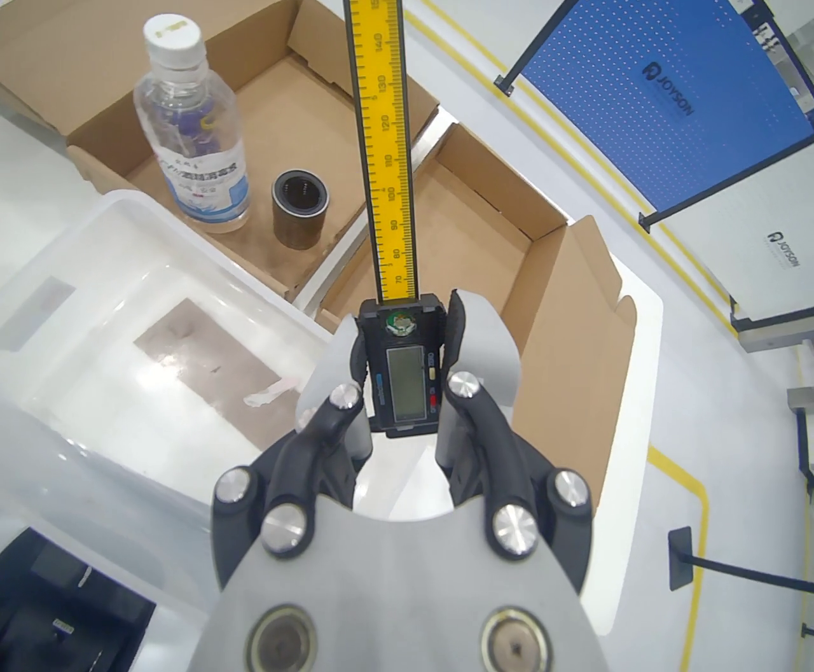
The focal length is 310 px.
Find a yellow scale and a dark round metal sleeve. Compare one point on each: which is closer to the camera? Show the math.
Yellow scale: at (374, 21), depth: about 8.3 cm
Dark round metal sleeve: at (301, 196), depth: about 29.7 cm
Comparison: 8.3 < 29.7
Answer: yellow scale
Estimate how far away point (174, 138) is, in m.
0.191
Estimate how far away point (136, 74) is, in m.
0.245
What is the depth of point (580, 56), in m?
1.584
